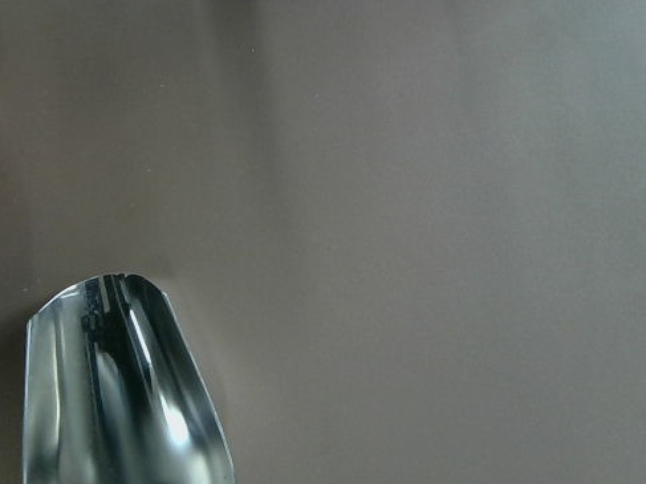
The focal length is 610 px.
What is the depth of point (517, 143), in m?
0.33
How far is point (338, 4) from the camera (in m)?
0.33
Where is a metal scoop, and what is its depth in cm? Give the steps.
Pixel: (121, 426)
Endpoints: (25, 387), (203, 387)
Size in the image = 203 - 25 = 178 px
Physical size ≈ 8.5 cm
Depth = focal length × physical size / size in the image = 610 × 8.5 / 178 = 29.1 cm
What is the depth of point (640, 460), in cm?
32.2
